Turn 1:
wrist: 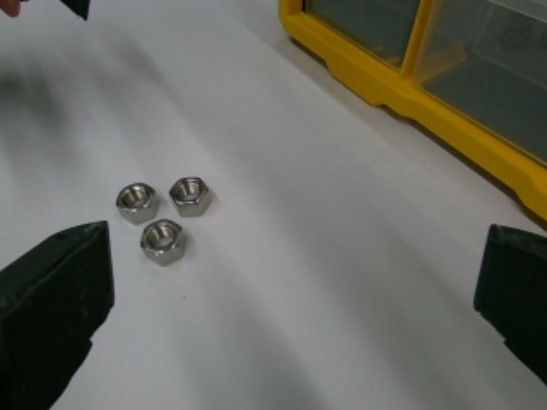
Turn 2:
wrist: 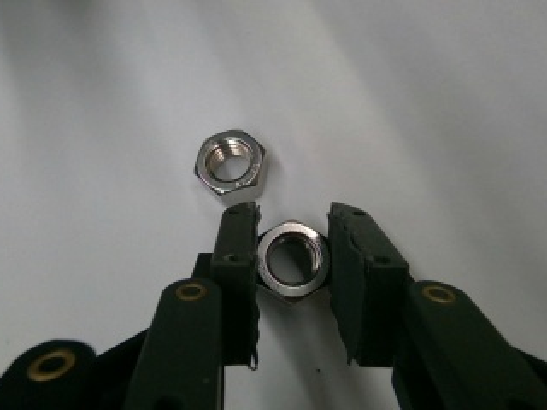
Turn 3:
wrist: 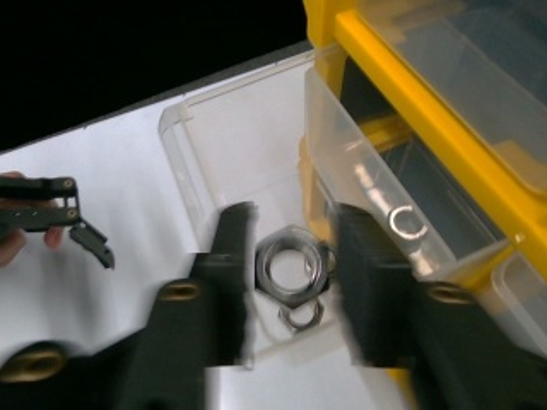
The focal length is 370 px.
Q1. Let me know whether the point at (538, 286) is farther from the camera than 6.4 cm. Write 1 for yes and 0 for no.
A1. 1

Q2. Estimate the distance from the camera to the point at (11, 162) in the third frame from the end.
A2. 24.8 cm, roughly.

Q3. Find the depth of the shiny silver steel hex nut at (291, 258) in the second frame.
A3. Somewhere near 9.8 cm.

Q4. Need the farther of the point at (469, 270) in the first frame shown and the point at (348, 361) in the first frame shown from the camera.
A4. The more distant is the point at (469, 270) in the first frame shown.

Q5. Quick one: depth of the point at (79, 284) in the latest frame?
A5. It's roughly 33.4 cm from the lens.

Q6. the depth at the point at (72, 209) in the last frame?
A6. 24.6 cm from the camera.

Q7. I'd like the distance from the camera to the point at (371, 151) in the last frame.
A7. 15.2 cm or so.

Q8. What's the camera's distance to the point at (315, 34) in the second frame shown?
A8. I'd estimate 14.6 cm.

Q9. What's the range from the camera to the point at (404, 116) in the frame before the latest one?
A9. Around 13.1 cm.

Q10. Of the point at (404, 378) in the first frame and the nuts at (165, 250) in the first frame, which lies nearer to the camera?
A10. Should be the point at (404, 378) in the first frame.

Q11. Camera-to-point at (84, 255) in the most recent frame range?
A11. It's 34.8 cm away.

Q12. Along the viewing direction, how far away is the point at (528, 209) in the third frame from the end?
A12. About 21.8 cm from the camera.

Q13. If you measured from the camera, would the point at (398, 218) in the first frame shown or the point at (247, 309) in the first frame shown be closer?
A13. The point at (247, 309) in the first frame shown.

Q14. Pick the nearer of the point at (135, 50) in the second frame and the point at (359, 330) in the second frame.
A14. The point at (359, 330) in the second frame is the nearer one.

